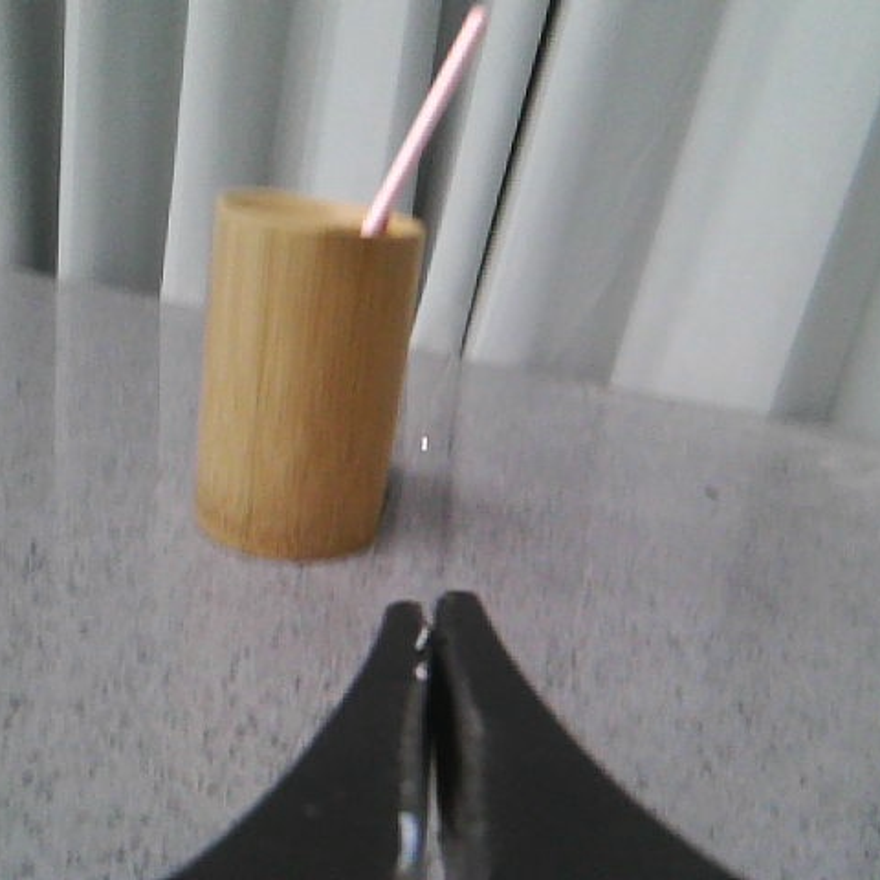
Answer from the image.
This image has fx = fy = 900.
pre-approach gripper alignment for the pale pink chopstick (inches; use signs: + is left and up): (0, 3)
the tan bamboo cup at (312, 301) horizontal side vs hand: left
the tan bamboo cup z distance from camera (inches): 12
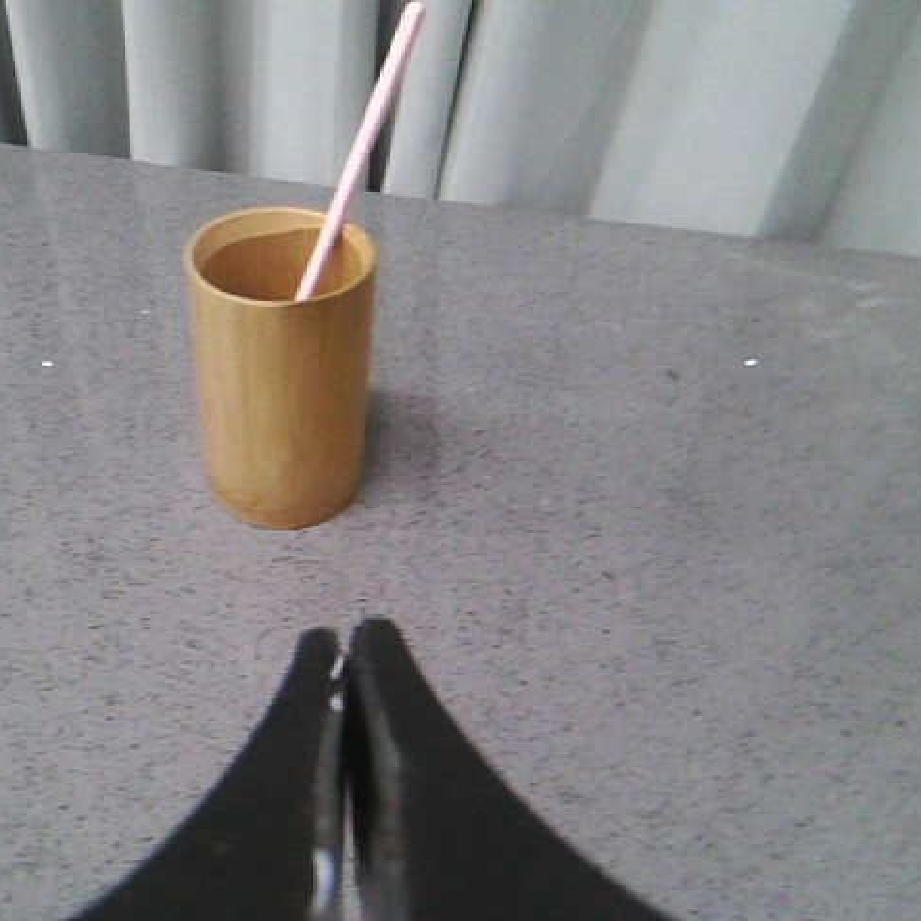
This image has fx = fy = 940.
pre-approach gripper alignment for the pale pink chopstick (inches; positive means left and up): (-1, 3)
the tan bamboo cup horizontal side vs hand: left
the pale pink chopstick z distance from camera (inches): 16
